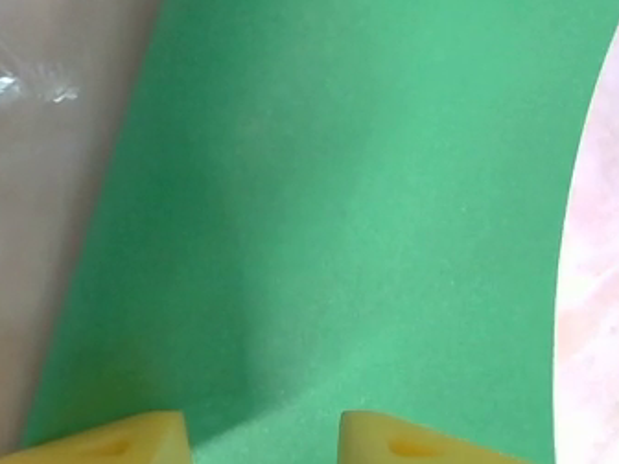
Of the spot at [262, 334] and the spot at [516, 150], the more remote from the camera is the spot at [516, 150].
A string stretched from the spot at [577, 398] to the spot at [80, 258] would measure 11.5 centimetres.
Given the spot at [6, 266] and the spot at [577, 398], the farther one from the lens is the spot at [577, 398].
